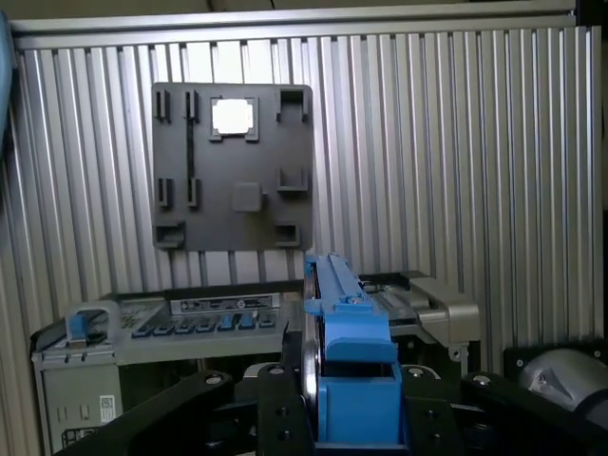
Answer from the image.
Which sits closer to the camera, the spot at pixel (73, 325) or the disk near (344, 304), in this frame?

The disk near (344, 304).

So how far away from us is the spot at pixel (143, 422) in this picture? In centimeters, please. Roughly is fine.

Looks like 8 centimeters.

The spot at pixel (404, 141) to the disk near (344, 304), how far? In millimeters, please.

roughly 441 millimeters

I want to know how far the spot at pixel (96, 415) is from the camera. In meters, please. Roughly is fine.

About 0.34 meters from the camera.

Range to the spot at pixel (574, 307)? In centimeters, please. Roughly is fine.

It's roughly 55 centimeters from the lens.

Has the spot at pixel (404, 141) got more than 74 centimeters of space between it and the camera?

no

